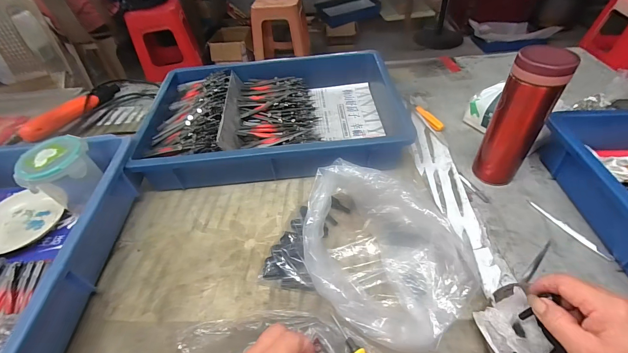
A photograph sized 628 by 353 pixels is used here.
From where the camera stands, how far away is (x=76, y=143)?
0.404m

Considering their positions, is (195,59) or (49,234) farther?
(195,59)

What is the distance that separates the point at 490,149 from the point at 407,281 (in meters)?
0.238

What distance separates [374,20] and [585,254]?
227.5 centimetres

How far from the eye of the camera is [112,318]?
1.126ft

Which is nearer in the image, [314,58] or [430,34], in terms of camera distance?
[314,58]

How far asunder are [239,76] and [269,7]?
1.304 meters

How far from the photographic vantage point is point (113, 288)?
0.370m

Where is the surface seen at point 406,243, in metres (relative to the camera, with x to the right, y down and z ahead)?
(0.116, 0.084, 0.373)

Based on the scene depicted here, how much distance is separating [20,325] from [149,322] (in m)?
0.112

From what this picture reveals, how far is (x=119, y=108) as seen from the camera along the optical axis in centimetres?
66.2

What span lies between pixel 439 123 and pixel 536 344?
1.186ft

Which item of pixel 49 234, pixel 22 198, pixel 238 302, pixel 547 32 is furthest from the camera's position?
pixel 547 32

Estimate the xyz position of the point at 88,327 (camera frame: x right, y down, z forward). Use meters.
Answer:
(-0.255, 0.171, 0.337)

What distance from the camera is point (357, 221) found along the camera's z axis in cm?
42.0

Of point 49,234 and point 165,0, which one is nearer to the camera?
point 49,234

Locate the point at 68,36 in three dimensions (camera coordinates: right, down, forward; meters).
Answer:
(-1.338, -0.765, 1.622)

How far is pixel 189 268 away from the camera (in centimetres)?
38.6

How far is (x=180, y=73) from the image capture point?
0.609 meters

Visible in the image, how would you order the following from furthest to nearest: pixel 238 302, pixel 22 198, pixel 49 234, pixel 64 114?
pixel 64 114 → pixel 22 198 → pixel 49 234 → pixel 238 302

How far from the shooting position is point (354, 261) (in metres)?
0.378

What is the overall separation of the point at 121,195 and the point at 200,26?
201.3 centimetres

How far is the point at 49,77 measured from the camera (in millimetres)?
1345
